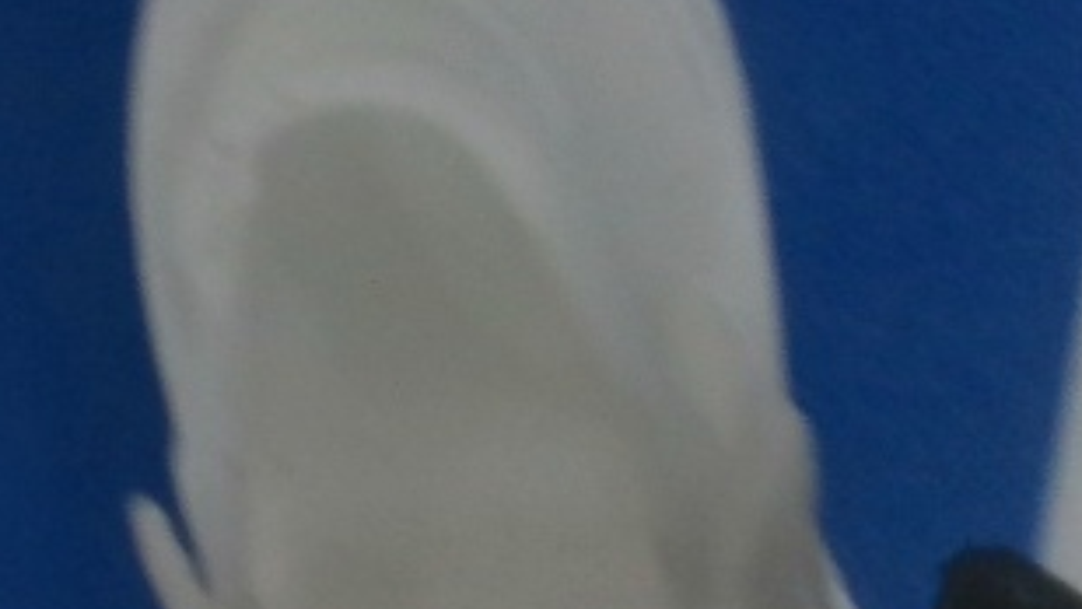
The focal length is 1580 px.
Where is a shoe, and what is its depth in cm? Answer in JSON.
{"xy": [460, 320], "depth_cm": 13.8}
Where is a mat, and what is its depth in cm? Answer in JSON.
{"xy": [43, 5], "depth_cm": 13.6}
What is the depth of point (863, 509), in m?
0.145
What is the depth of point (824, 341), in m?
0.140
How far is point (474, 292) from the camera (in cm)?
13.6
